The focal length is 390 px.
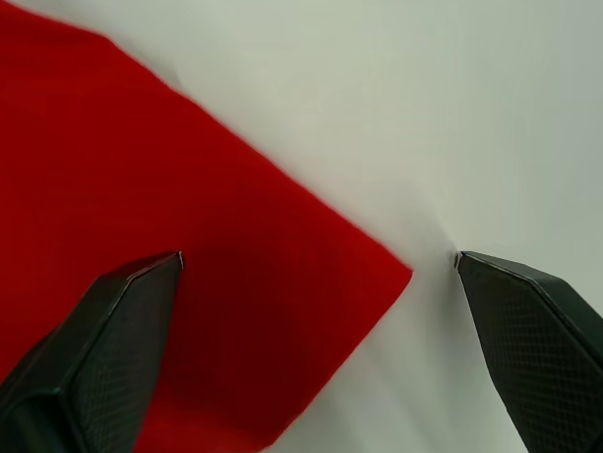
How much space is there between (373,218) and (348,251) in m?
0.012

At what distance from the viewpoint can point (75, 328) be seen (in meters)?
0.060

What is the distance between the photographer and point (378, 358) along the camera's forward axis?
0.340 feet

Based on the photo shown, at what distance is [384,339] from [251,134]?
0.067m

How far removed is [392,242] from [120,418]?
0.243 feet

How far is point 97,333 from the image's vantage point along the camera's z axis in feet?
0.195

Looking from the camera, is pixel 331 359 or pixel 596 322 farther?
pixel 331 359

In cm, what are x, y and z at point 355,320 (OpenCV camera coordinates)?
(1.4, 2.5, 10.2)

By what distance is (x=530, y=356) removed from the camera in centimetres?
7.0

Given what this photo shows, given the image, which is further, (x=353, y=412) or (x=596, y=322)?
(x=353, y=412)

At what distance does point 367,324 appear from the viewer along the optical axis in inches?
4.04

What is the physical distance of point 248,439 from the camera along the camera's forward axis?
0.095m

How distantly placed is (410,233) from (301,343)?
4.1 cm

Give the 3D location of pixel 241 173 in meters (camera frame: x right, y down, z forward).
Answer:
(-0.016, -0.014, 0.101)

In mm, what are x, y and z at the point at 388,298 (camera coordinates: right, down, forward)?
(23, 19, 103)

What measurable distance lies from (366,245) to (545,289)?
0.043 m

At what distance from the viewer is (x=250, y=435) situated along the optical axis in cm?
9.5

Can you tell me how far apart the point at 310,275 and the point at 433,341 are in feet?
0.127

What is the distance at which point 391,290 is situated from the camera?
104mm

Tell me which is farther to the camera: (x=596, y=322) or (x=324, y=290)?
(x=324, y=290)

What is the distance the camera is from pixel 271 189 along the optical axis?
0.331 ft
